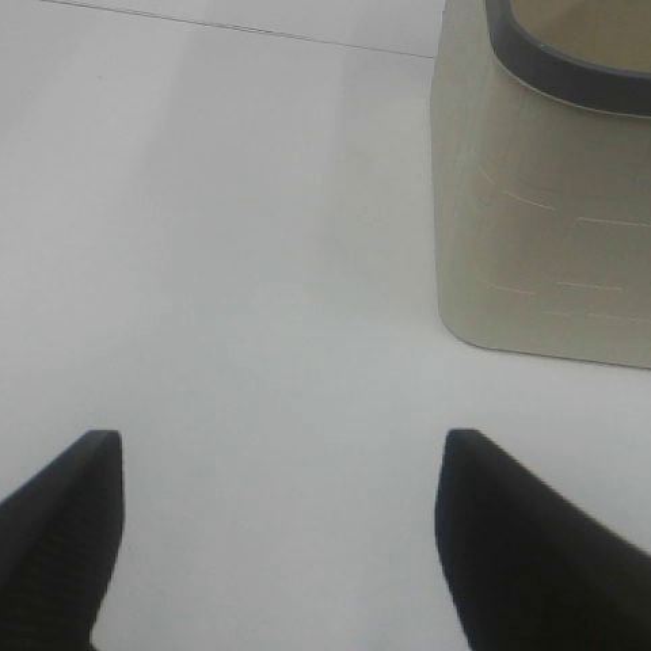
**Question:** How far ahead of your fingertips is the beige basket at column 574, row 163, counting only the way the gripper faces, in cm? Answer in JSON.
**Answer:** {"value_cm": 21}

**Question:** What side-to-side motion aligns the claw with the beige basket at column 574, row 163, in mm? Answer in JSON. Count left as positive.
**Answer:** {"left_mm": -137}

